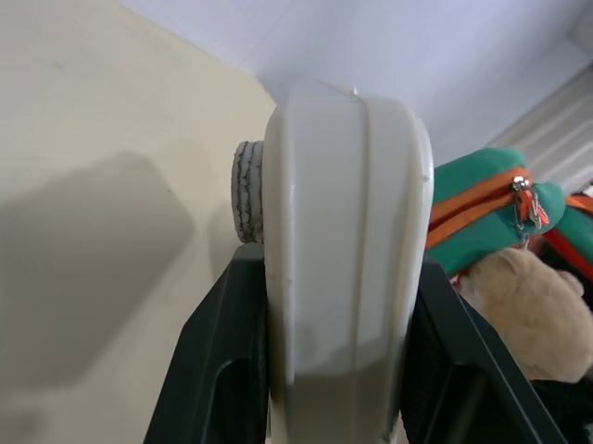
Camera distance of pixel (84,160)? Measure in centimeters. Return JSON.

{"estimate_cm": 23}

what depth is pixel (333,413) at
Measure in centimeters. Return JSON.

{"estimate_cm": 7}

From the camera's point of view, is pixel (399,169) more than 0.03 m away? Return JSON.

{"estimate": true}

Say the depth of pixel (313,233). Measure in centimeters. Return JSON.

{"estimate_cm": 6}

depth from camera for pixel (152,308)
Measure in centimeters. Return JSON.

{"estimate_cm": 20}

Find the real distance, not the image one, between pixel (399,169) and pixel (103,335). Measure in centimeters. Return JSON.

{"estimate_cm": 17}

